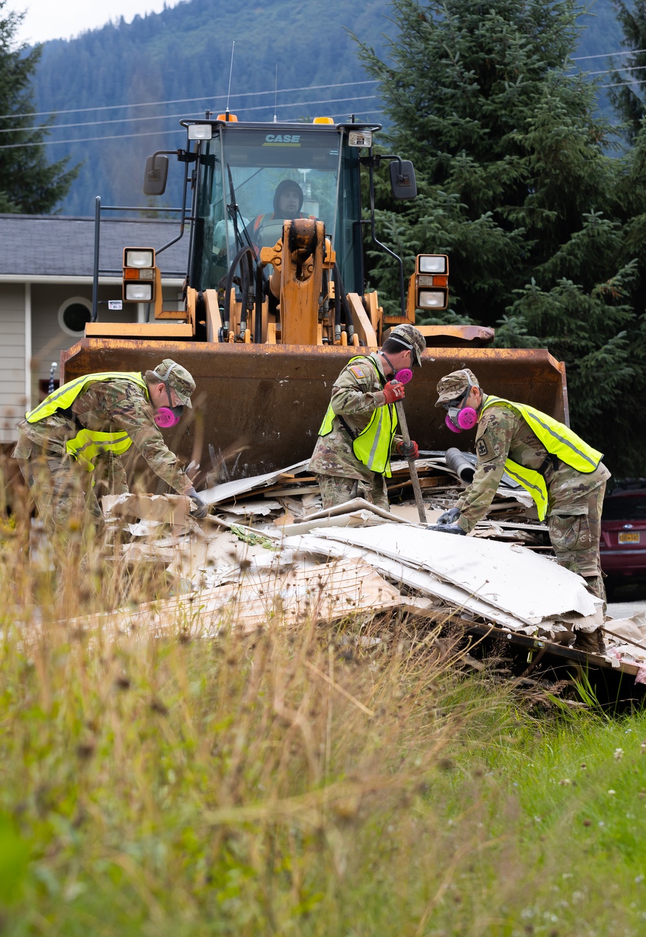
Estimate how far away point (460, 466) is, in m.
15.031
